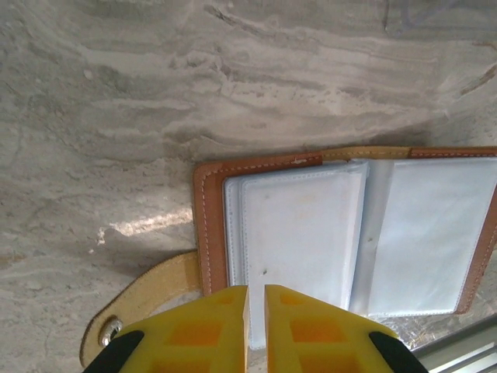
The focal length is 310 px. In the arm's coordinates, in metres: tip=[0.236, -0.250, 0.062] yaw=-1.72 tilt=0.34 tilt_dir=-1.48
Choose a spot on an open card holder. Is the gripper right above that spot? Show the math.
Open card holder: pixel (295, 225)
Where the gripper would land: (224, 235)
Error right in the picture ≈ 0.031 m
Error up in the picture ≈ 0.003 m
Picture right, in the arm's axes = (cos(yaw), sin(yaw)) = (cos(-1.72), sin(-1.72)) = (-0.149, -0.989)
Picture up, in the arm's axes = (-sin(yaw), cos(yaw)) = (0.989, -0.149)
Move = error right · picture right + error up · picture up = 0.031 · (-0.149, -0.989) + 0.003 · (0.989, -0.149) = (-0.002, -0.031) m
New position = tip + move = (0.236, -0.250) + (-0.002, -0.031) = (0.234, -0.281) m
Distance to move = √((-0.002)² + (-0.031)²) = 0.031 m
Lined up (within 0.02 m)? 0.031 ≥ 0.02, so no
